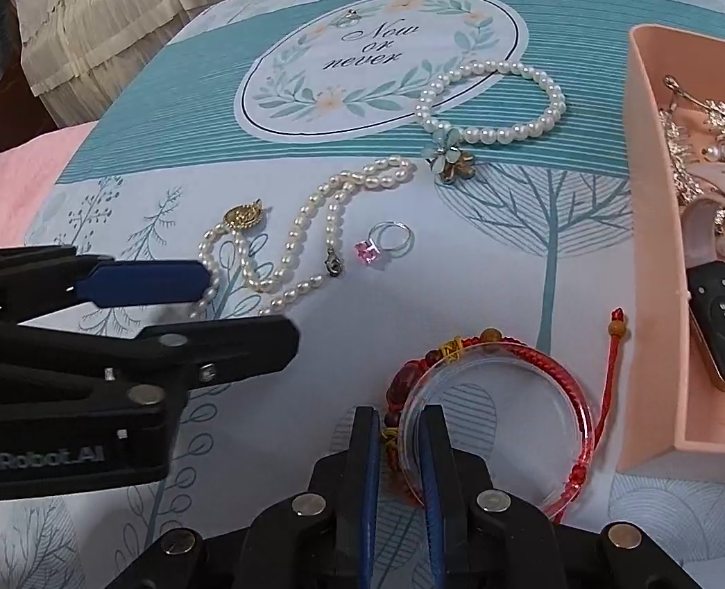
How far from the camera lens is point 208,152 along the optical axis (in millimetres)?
250

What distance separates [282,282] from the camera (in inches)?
6.88

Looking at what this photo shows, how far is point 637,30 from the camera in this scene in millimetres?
127

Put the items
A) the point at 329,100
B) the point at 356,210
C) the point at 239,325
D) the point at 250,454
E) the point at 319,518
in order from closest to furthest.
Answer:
the point at 319,518, the point at 239,325, the point at 250,454, the point at 356,210, the point at 329,100

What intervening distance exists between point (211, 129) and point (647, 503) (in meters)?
0.31

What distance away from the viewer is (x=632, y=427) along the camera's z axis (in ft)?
0.32

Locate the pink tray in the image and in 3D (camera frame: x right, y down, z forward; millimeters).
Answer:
(653, 271), at (84, -8, 102)

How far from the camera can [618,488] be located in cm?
9.8

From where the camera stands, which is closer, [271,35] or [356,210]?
[356,210]

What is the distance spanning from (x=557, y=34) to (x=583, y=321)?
20.0cm

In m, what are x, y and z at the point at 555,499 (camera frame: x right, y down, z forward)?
(0.055, 0.059, 0.103)

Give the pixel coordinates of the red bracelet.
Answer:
[522,389]

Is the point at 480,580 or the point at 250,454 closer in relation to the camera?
the point at 480,580

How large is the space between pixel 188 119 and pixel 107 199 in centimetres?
8.6

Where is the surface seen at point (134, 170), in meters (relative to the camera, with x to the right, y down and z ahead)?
(-0.174, -0.096, 0.281)

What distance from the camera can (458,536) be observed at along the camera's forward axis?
0.217 feet

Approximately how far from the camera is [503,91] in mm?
194

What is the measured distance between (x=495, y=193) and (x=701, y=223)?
0.08 m

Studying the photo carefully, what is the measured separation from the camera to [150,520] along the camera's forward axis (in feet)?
0.46
